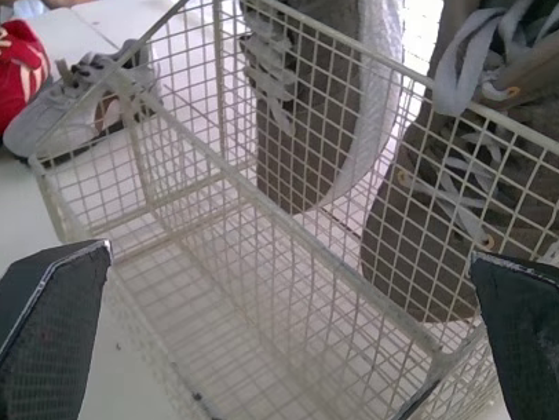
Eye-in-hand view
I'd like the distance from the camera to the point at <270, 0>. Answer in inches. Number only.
11.0

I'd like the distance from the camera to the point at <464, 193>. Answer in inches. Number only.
9.6

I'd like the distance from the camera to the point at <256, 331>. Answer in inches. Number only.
14.1

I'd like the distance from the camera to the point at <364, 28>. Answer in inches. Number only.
11.2

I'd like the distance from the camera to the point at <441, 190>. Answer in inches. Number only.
10.0

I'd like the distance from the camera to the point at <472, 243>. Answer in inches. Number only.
9.8

